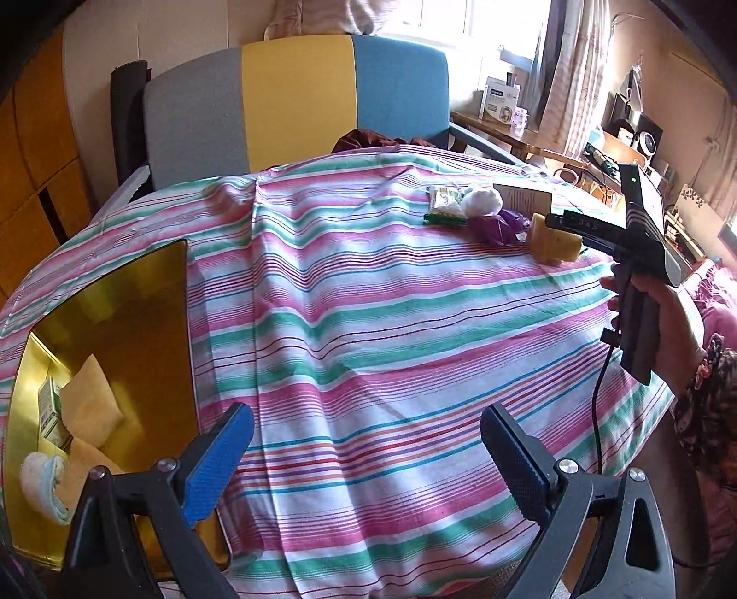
The gold tin at (138, 300) has a depth from the camera of 0.24 meters.
The spot at pixel (278, 261) has a depth from the camera of 0.26 meters.
The spot at pixel (221, 227) has a depth from the camera of 0.32 meters.
The spot at pixel (277, 172) has a depth from the camera of 0.45 meters.
The spot at pixel (404, 530) has a depth from the camera of 0.14 meters.
